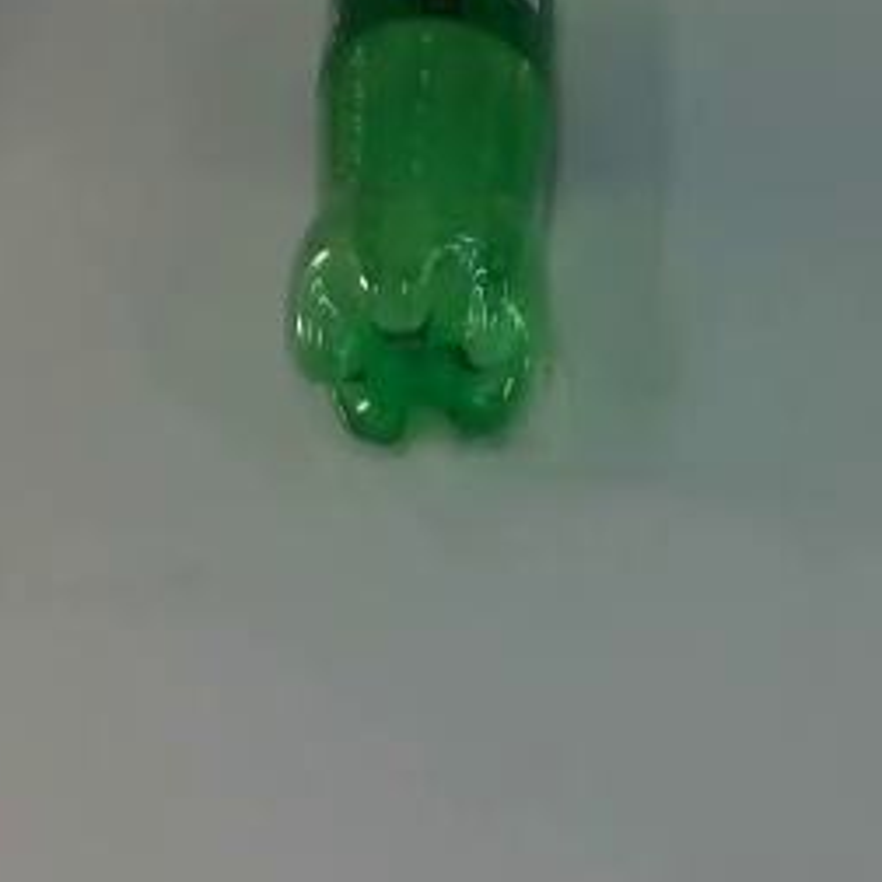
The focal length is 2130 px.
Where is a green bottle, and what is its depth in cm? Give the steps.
Pixel: (414, 295)
Edges: (319, 101), (553, 112)
Apparent size = sqrt((553 - 319)**2 + (112 - 101)**2) = 234 px
Actual size ~ 5.9 cm
Depth = focal length * actual size / apparent size = 2130 * 5.9 / 234 = 53.7 cm
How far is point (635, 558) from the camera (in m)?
0.497
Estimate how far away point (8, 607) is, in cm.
49.2
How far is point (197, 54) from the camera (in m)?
0.623
